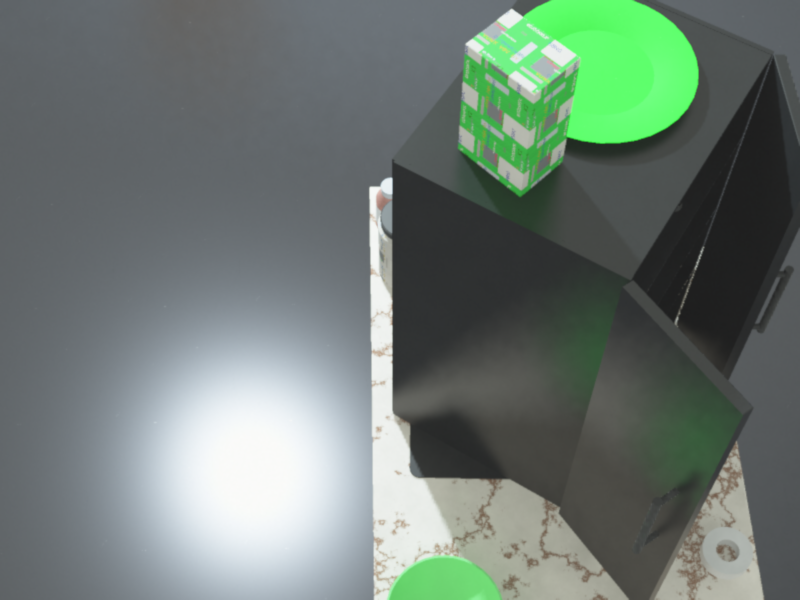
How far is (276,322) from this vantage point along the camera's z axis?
291.0 centimetres

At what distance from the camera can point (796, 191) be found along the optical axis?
4.672ft

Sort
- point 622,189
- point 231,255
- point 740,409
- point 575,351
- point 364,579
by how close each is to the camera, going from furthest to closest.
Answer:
point 231,255 > point 364,579 > point 575,351 > point 622,189 > point 740,409

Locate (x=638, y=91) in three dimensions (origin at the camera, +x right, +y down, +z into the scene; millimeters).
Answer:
(263, -230, 1439)

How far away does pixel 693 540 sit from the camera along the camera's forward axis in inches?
70.84

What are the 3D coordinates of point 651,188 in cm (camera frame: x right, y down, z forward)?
(26.5, -11.7, 137.4)

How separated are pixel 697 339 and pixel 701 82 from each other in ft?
1.690

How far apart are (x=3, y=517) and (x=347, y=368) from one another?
2.548 ft

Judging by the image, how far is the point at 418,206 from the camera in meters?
1.430

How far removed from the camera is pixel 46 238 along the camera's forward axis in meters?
3.025

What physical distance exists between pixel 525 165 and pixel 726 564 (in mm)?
731

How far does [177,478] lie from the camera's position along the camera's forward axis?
106.71 inches

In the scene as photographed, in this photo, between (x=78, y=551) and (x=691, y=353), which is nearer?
(x=691, y=353)

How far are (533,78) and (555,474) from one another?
2.233ft

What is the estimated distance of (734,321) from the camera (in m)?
1.679

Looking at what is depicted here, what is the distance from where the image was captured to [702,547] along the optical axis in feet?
5.823

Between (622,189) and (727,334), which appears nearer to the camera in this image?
(622,189)
